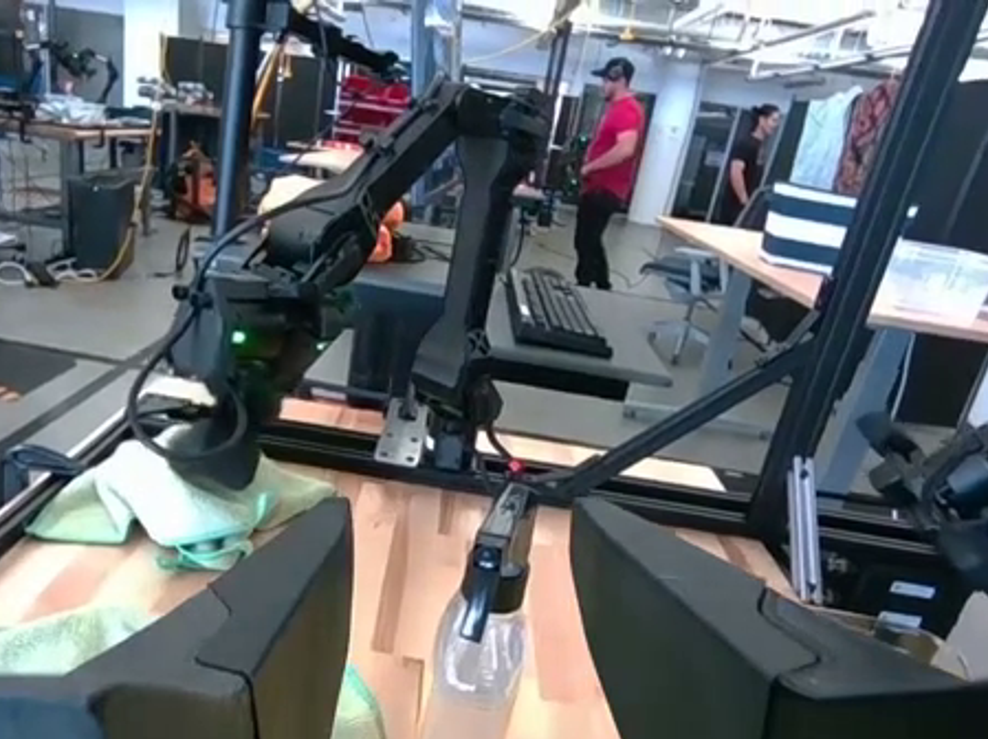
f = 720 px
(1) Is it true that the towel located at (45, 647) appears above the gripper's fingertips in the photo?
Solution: No.
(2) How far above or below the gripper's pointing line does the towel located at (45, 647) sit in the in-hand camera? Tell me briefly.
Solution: Should be 9.3 in down.
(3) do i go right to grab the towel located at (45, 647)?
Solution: no
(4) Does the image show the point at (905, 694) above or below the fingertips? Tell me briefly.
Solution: In the image, the point at (905, 694) is below the fingertips.
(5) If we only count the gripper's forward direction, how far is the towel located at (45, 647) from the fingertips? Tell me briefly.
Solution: Approx. 10.3 in.
